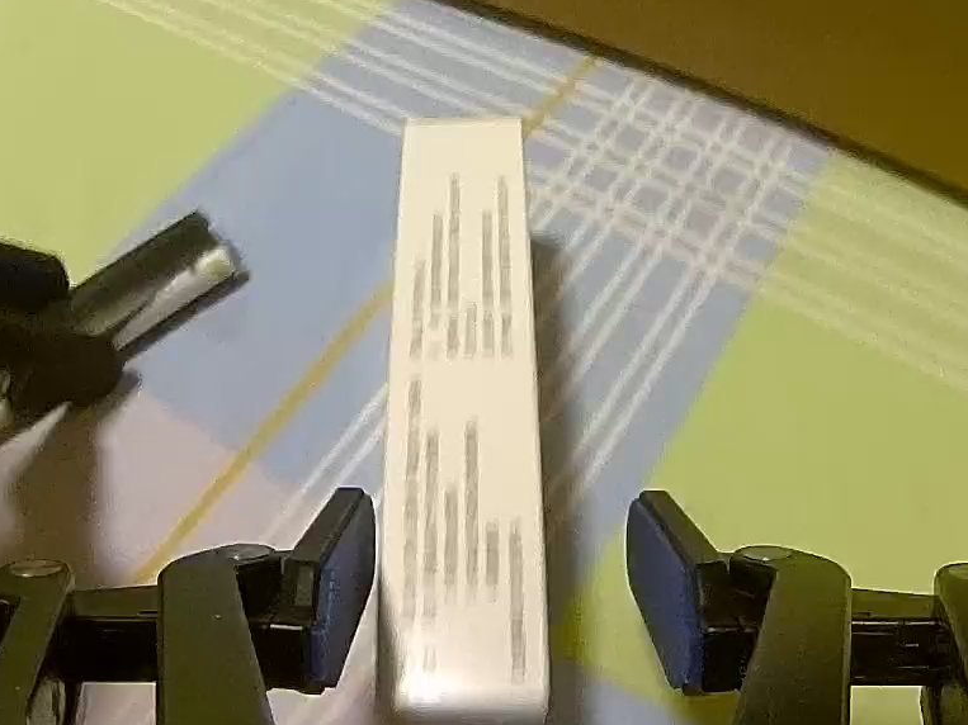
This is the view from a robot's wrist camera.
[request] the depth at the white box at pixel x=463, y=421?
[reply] The white box at pixel x=463, y=421 sits about 5.5 in away.
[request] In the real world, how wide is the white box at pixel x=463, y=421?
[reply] About 0.9 in.
